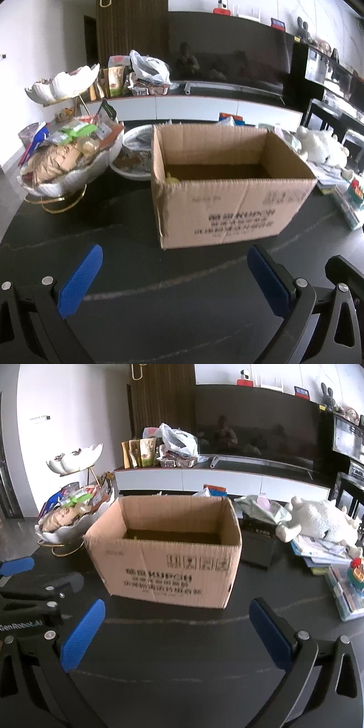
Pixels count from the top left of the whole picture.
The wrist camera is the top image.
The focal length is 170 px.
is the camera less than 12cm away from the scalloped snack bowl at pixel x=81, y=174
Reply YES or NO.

NO

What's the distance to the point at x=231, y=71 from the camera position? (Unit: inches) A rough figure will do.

51

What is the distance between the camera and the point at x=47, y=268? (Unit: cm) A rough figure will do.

22

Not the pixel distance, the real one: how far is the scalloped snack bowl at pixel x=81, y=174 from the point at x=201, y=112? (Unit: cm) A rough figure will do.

121

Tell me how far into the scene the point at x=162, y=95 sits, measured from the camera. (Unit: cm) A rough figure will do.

120

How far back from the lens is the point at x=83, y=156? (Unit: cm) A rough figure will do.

31

